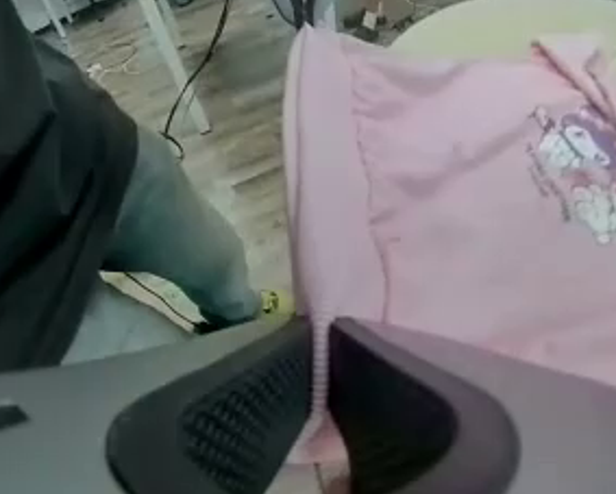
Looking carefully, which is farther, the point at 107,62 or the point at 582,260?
the point at 107,62

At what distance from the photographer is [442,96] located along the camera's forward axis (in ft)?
0.93

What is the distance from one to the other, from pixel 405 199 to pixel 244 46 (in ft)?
6.99

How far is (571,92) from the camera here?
280 millimetres

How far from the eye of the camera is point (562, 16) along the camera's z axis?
383mm

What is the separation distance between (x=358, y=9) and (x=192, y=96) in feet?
4.92

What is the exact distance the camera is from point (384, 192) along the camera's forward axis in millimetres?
231

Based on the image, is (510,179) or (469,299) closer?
(469,299)

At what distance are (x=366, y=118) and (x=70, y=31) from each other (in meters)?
4.24

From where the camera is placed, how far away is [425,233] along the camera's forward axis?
0.22m

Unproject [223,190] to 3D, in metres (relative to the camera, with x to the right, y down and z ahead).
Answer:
(-0.352, -0.224, 1.322)

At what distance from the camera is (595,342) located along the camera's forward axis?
0.541 feet

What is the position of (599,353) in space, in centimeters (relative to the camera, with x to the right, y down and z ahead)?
(17.4, 7.6, 16.3)

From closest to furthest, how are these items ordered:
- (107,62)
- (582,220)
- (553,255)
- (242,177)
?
1. (553,255)
2. (582,220)
3. (242,177)
4. (107,62)

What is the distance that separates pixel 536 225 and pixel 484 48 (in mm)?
299

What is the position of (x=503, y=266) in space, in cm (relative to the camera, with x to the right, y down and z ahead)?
(12.5, 1.8, 19.6)

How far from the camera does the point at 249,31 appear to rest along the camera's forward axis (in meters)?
1.97

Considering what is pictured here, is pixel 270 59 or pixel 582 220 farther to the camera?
pixel 270 59

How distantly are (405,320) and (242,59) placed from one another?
2.05 metres

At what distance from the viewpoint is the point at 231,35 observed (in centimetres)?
197.2

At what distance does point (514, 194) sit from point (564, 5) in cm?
54.4

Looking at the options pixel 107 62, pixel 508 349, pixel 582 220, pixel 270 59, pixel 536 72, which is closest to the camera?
pixel 508 349

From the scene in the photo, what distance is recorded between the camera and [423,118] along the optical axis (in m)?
0.27
